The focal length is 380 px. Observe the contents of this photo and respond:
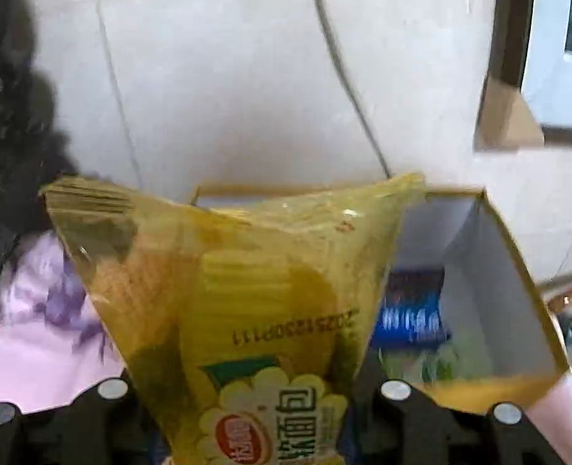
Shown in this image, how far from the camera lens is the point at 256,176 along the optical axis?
51.3 cm

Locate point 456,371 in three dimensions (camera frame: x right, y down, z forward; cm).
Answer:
(16.6, 13.2, 32.5)

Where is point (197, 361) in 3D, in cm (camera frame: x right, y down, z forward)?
(-1.7, 2.5, 7.0)

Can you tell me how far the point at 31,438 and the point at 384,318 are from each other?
350 millimetres

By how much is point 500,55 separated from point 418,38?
0.11 meters

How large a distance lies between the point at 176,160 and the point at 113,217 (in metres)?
0.46

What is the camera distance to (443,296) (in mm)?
421

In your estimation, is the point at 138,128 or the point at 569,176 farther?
the point at 569,176

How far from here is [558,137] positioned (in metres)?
0.43

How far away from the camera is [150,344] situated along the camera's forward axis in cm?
6.8

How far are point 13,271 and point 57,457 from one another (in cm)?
51.6

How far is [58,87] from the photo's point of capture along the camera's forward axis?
16.04 inches

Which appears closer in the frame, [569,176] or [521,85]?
[521,85]

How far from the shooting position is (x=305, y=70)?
0.42 meters

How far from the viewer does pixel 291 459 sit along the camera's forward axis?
8.4 centimetres

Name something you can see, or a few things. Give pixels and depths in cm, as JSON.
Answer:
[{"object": "yellow snack packet", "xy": [247, 317], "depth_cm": 6.7}]

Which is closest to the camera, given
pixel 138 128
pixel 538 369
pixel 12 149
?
pixel 538 369

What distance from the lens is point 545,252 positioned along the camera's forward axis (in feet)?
2.09
